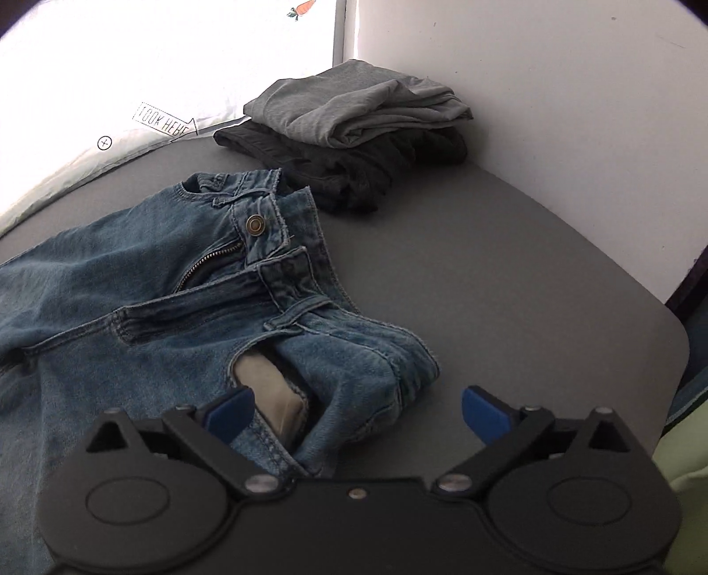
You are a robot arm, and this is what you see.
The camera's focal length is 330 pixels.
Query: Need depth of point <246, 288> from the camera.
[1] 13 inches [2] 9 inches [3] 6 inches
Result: 2
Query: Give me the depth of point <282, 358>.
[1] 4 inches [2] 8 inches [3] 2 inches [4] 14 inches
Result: 2
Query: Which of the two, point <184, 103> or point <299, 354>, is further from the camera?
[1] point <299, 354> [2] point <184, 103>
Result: 2
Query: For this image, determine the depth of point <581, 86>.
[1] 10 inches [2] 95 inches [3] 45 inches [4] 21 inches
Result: 1
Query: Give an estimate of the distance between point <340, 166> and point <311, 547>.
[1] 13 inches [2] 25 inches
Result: 1
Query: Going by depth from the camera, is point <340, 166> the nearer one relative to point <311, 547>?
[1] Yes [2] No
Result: 2
